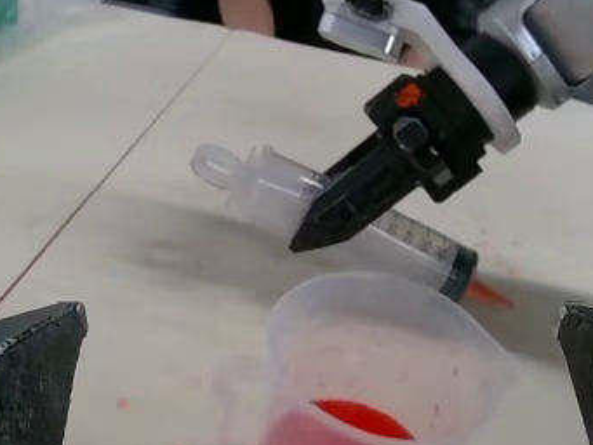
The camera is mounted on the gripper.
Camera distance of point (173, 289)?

around 35.6 centimeters

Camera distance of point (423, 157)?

around 32.5 centimeters

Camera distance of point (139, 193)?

around 42.6 centimeters

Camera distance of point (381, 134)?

around 33.4 centimeters

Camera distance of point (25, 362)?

around 7.6 centimeters

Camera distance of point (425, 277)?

around 34.8 centimeters

